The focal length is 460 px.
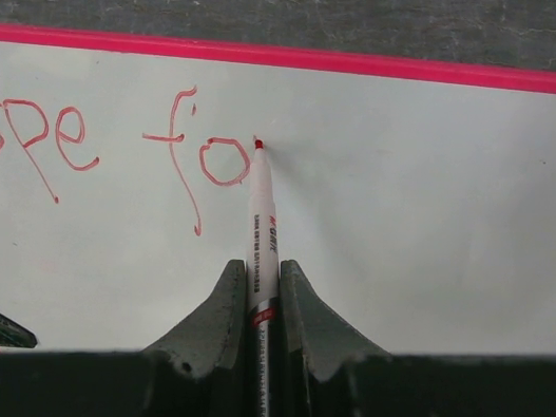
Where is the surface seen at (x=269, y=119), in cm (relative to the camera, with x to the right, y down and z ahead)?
(-0.3, -3.4, 17.7)

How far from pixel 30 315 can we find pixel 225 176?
19.8 centimetres

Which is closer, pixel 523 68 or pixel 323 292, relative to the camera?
pixel 323 292

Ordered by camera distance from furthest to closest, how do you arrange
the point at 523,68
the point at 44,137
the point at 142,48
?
the point at 523,68, the point at 44,137, the point at 142,48

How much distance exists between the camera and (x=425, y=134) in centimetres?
16.9

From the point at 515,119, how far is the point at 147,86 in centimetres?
13.6

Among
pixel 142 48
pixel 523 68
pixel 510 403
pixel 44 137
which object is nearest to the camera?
pixel 510 403

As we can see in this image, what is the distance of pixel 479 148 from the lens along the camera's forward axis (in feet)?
0.551

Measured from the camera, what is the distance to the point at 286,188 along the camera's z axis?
19.6cm

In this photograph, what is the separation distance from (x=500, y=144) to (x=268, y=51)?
90 millimetres

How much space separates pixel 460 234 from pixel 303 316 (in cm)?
12.2

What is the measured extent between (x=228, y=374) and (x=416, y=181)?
13.2cm

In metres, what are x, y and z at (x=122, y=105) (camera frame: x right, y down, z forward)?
(-0.064, -0.042, 0.186)

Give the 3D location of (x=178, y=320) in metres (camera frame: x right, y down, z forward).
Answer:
(-0.060, 0.067, 0.272)

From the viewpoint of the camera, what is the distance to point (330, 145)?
17.9 centimetres

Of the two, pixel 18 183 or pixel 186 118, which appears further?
pixel 18 183

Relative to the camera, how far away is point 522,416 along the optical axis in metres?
0.032

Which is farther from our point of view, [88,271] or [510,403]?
[88,271]

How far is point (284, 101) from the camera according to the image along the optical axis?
17.2 centimetres

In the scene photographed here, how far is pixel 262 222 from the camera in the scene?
145 millimetres

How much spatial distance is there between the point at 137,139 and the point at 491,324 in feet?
0.616

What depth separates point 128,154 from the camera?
0.201 metres

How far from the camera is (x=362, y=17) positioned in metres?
0.407
